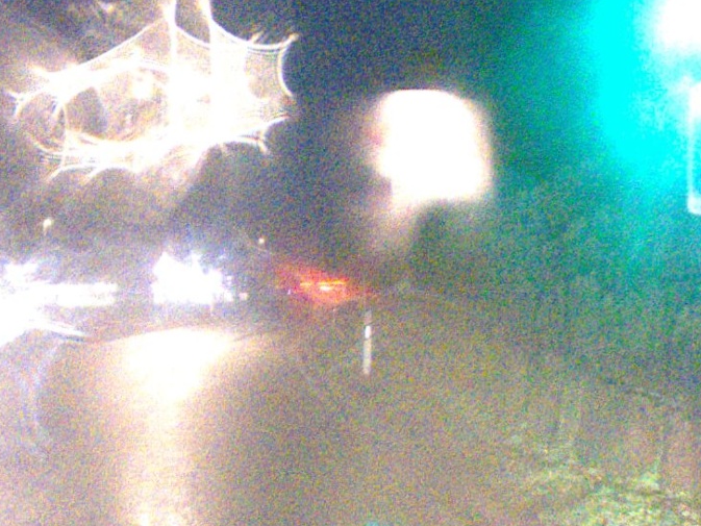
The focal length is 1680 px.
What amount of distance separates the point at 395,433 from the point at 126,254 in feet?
167

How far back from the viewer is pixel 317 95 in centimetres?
2284

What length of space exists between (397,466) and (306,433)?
10.9 ft

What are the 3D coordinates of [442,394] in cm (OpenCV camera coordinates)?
(111, 153, 2068)

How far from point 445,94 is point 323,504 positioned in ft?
37.1

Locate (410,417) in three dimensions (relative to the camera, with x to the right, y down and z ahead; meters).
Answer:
(0.67, 1.66, 19.08)

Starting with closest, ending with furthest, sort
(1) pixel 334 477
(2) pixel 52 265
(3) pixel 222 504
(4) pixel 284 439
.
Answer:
(3) pixel 222 504 → (1) pixel 334 477 → (4) pixel 284 439 → (2) pixel 52 265

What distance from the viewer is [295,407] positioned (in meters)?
23.1

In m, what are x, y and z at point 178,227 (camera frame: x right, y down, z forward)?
(-7.04, -1.39, 68.64)

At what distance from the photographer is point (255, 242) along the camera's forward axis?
6885 cm

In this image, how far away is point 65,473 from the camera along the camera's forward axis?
45.8 ft

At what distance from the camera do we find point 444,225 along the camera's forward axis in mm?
22945

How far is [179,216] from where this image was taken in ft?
225

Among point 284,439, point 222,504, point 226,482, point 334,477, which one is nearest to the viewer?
point 222,504

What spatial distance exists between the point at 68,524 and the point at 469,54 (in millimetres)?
13063

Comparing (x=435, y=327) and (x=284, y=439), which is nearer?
(x=284, y=439)

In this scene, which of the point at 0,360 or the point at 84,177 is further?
the point at 84,177

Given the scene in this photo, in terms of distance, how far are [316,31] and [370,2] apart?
2.67ft

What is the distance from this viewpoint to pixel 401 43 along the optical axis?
22744 mm

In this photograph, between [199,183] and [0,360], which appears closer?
[0,360]

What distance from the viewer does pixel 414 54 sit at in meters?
22.8

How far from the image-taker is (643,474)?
11.5 meters

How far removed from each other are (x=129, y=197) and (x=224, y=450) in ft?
173
